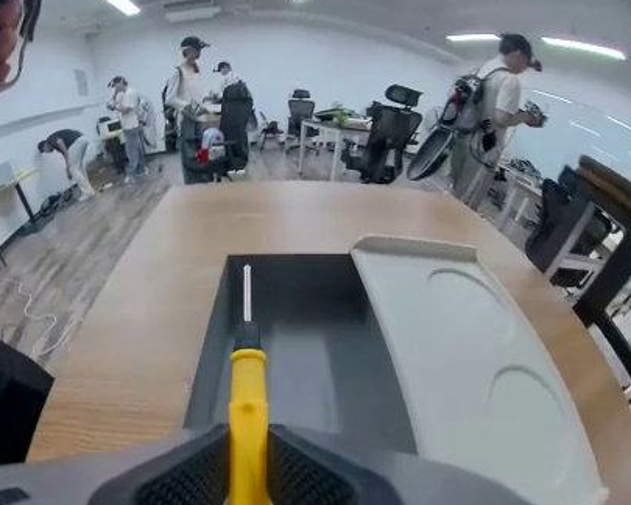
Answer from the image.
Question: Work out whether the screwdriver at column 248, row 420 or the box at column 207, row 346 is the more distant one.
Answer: The box

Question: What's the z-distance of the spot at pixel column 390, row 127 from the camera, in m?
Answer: About 2.121 m

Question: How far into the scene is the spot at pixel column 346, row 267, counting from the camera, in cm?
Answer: About 23.7 cm

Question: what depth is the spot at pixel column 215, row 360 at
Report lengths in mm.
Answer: About 161 mm

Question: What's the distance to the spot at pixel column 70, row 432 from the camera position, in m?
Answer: About 0.086 m

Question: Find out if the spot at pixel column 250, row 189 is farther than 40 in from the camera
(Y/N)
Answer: N

